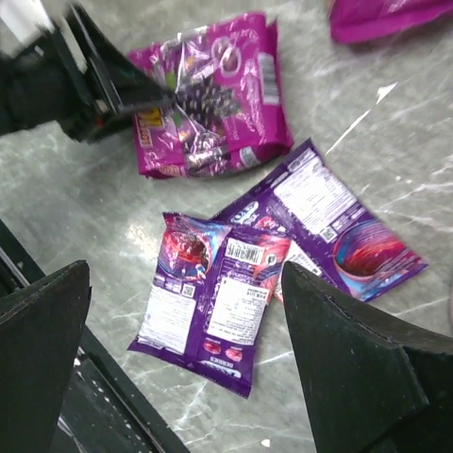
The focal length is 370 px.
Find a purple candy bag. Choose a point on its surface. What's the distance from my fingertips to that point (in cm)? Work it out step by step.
Where the fingertips would meet: at (184, 270), depth ≈ 14.9 cm
Purple candy bag: at (219, 269), depth ≈ 37.4 cm
Ahead = object depth − fingertip depth = 37.4 − 14.9 = 22.5 cm
Right of the fingertips ≈ 2.7 cm
Down from the fingertips ≈ 2.7 cm
Straight-line distance = √(ahead² + right² + down²) = √(22.5² + 2.7² + 2.7²) = 22.8 cm
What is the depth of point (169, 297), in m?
0.387
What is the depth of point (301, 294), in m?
0.119
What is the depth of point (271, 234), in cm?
37.0
